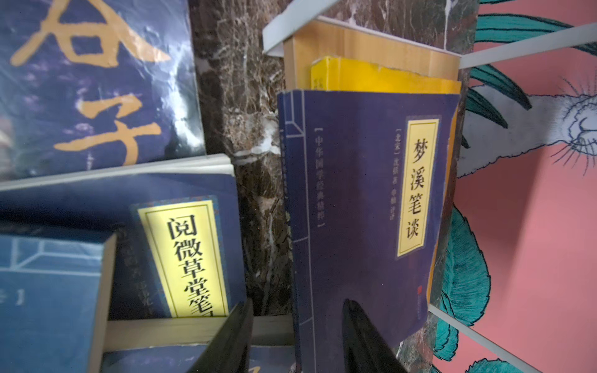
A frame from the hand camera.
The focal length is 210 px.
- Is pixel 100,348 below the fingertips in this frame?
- Yes.
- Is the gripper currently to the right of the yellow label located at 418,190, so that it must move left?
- No
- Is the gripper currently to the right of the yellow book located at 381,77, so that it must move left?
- No
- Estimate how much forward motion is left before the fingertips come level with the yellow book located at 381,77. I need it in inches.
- The along-axis distance from the fingertips to the yellow book located at 381,77 works out to 3.2 inches.
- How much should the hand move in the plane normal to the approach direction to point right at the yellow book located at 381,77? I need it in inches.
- To center the yellow book located at 381,77 on the tool axis, the gripper moves 2.1 inches to the right and 3.5 inches up.
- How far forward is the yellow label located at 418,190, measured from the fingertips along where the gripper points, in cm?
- Along the gripper's pointing direction, the yellow label located at 418,190 lies ahead of the fingertips by 7.8 centimeters.
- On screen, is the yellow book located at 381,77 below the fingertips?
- No.
